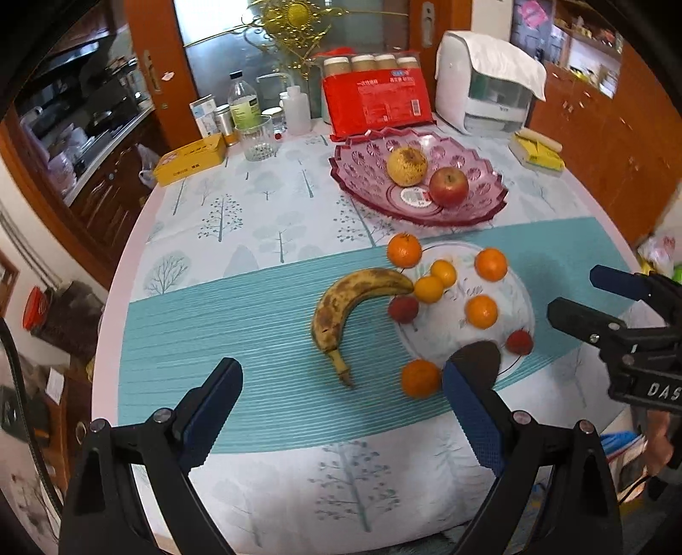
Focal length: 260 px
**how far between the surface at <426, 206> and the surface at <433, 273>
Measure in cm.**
~15 centimetres.

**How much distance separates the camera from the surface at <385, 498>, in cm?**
~20 centimetres.

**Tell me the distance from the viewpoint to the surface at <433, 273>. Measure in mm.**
~310 millimetres.

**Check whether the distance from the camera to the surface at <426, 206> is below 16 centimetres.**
No.

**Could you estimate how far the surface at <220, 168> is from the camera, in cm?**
~52 centimetres.

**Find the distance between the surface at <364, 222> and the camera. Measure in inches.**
~15 inches.

